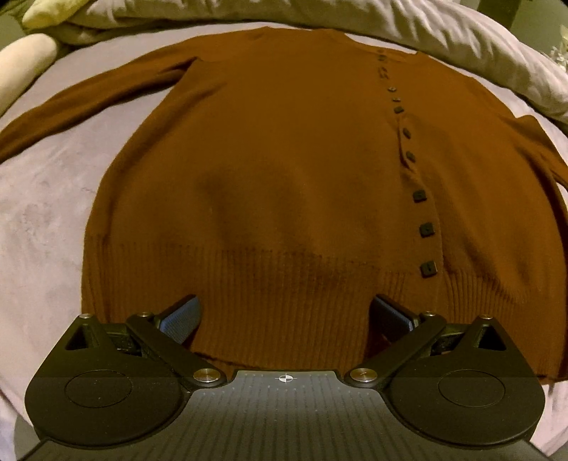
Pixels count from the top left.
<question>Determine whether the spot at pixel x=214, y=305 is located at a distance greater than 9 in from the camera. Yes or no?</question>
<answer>no</answer>
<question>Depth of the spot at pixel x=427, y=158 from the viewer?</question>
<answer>7.8 in</answer>
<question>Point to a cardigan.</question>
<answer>x=284, y=170</answer>
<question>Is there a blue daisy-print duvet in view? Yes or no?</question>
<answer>no</answer>
